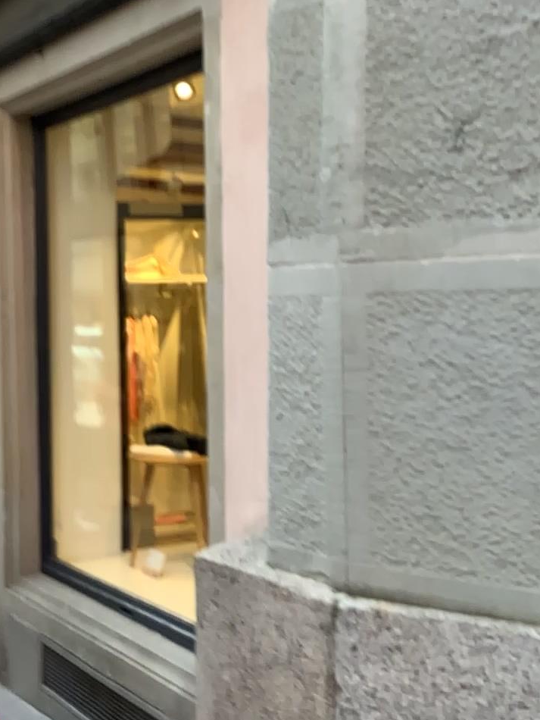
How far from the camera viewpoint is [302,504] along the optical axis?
3.12 meters

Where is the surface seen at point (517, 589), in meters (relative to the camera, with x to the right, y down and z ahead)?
(0.53, 0.49, 2.66)

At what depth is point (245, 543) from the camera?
3.38 meters

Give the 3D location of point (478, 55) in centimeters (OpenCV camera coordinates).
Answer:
(46, -67, 265)

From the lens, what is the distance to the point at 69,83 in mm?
4610

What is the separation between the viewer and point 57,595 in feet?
16.1

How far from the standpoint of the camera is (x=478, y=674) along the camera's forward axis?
2.67 meters

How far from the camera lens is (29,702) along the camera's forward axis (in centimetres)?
493

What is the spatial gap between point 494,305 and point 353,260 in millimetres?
379

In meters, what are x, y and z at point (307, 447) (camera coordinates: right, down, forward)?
(0.09, 0.22, 3.05)

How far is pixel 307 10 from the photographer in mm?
3018

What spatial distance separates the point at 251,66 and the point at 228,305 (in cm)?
66

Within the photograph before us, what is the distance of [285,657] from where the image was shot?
3.04m

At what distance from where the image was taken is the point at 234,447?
3433 mm

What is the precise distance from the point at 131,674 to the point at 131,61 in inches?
83.9
